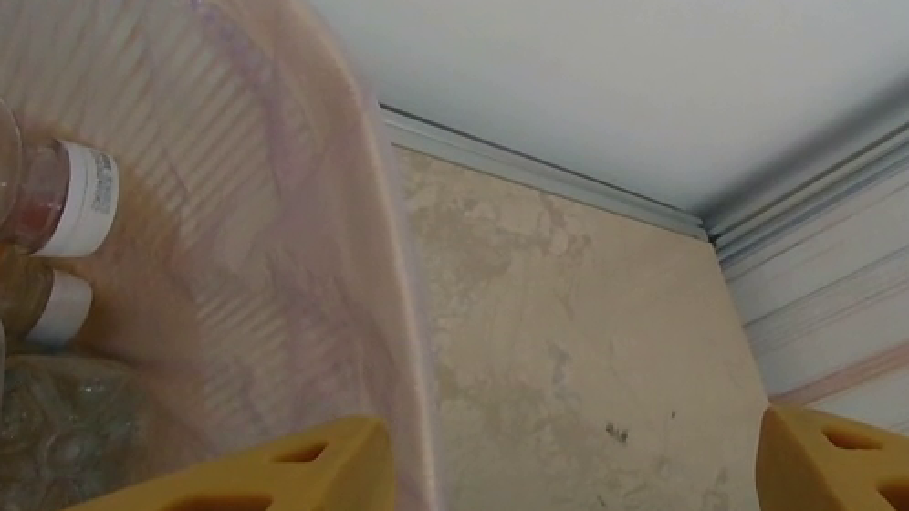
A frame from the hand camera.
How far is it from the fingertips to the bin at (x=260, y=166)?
6.7 inches.
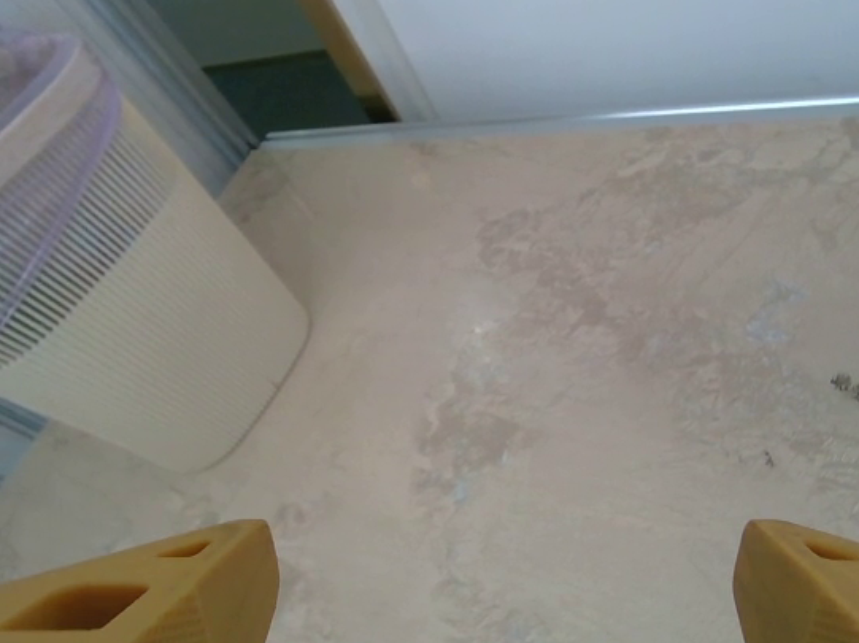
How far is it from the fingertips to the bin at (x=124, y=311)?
17.5 inches.
